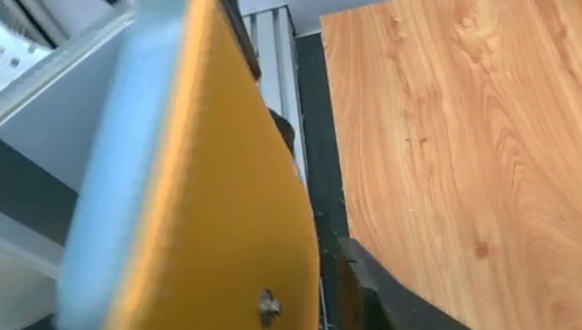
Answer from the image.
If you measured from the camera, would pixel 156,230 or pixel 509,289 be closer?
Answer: pixel 156,230
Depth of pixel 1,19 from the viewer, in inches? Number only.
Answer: 26.8
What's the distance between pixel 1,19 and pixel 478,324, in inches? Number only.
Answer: 24.8
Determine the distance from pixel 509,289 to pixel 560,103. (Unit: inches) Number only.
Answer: 8.1
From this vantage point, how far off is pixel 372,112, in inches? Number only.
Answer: 24.1
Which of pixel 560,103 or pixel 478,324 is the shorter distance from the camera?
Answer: pixel 478,324
